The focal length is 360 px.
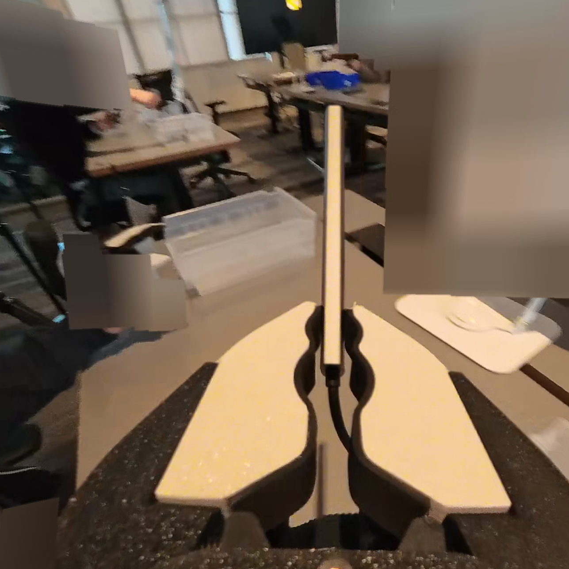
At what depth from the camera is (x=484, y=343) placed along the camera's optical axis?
50.2 cm

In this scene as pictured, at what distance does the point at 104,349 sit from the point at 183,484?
0.67 meters

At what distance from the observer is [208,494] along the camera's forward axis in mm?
62

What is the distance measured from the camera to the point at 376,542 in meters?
0.31

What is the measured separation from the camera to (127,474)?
67 mm

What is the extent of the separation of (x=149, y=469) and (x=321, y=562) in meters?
0.04

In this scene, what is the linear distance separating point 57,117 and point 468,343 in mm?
2370

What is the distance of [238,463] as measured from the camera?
67 mm

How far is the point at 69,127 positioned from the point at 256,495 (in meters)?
2.55

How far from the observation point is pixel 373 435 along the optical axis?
0.233 ft

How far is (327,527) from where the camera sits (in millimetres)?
334

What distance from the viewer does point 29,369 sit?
1.961 feet

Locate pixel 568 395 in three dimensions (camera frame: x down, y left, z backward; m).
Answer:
(0.146, -0.375, -0.406)

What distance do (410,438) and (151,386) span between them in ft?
1.82

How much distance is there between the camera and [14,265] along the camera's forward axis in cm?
305.3

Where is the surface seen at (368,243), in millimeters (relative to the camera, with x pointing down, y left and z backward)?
(-89, -204, -833)

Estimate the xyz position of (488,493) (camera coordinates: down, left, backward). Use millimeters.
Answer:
(39, -38, -57)
